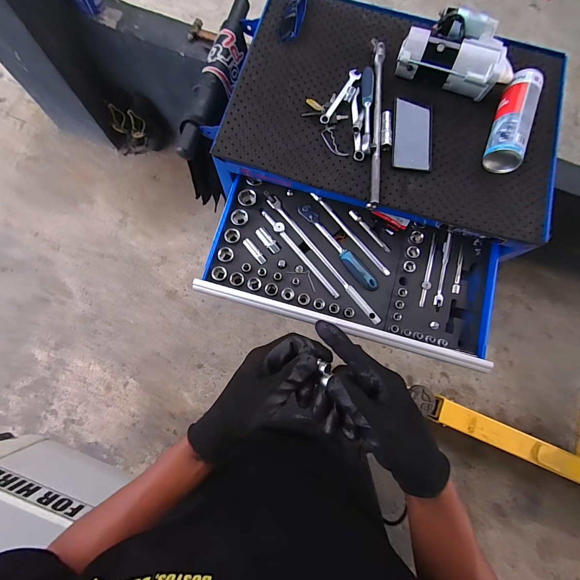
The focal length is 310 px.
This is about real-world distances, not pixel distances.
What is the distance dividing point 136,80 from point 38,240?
0.922 m

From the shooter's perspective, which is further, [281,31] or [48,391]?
[48,391]

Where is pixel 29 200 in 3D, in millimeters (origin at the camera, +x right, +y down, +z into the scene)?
(-1359, -470, 1625)

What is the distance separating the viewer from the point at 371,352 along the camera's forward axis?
152.4 centimetres

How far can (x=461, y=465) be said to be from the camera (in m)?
1.468

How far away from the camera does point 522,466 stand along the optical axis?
4.635ft

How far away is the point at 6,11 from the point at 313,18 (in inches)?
47.20

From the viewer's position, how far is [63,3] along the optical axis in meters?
1.187

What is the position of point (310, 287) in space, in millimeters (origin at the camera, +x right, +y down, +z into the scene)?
(43, -5, 653)

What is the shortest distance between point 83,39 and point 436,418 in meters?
2.184

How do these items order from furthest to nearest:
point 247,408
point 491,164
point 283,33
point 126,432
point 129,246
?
1. point 129,246
2. point 126,432
3. point 283,33
4. point 491,164
5. point 247,408

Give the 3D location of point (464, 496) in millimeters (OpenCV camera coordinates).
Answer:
(836, 987, 1488)

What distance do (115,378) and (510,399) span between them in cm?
190.9

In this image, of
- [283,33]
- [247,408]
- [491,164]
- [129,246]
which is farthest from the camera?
[129,246]

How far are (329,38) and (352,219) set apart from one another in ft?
1.318

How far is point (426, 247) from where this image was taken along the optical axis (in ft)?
2.248

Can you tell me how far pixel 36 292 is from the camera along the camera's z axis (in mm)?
1510

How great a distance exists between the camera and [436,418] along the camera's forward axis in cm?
134.1

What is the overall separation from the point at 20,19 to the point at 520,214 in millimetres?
1733

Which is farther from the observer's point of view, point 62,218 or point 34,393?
point 62,218

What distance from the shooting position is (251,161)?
619mm

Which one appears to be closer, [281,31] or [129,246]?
[281,31]

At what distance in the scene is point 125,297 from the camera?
152.4 centimetres
